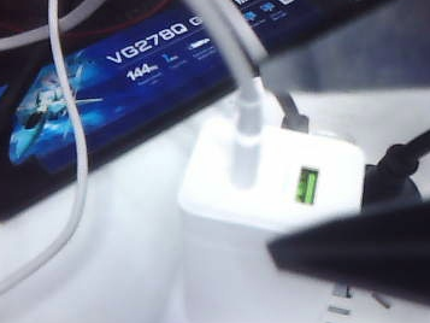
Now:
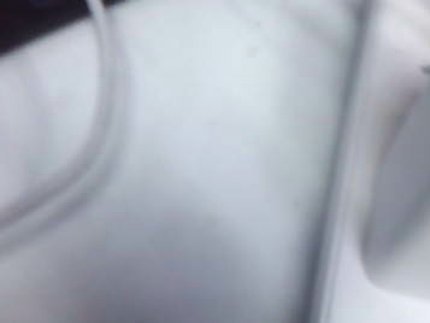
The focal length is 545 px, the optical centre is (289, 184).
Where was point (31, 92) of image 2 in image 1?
[47, 234]
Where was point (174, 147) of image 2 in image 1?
[147, 268]
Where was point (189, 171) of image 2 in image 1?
[158, 285]
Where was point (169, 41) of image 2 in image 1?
[145, 188]
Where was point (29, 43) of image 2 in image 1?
[45, 199]
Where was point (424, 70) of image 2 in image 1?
hidden
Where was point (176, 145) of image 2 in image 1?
[149, 266]
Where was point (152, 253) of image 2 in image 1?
out of view
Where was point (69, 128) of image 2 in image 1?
[73, 259]
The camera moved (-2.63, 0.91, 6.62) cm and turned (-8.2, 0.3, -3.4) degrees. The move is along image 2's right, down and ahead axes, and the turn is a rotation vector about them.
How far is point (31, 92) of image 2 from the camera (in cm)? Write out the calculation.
Same point in image 1: (47, 234)
Lens distortion: small
Corrected for the turn = (47, 234) rotated by (8.2, -0.3, 3.4) degrees = (44, 141)
Shift in y = 141 − 92 = 49 px
Pixels from centre = 141 − 184 = -43 px
Depth = (focal length × move down − pixels from centre × move ahead) ÷ shift = (545 × 0.91 − (-43) × 6.62) ÷ 49 = (495.95 − (-284.66)) ÷ 49 = 780.61 ÷ 49 = 15.9 cm
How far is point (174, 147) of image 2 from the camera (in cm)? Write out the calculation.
Same point in image 1: (147, 268)
Lens distortion: small
Corrected for the turn = (147, 268) rotated by (8.2, -0.3, 3.4) degrees = (143, 181)
Shift in y = 181 − 147 = 34 px
Pixels from centre = 181 − 184 = -3 px
Depth = (focal length × move down − pixels from centre × move ahead) ÷ shift = (545 × 0.91 − (-3) × 6.62) ÷ 34 = (495.95 − (-19.86)) ÷ 34 = 515.81 ÷ 34 = 15.2 cm
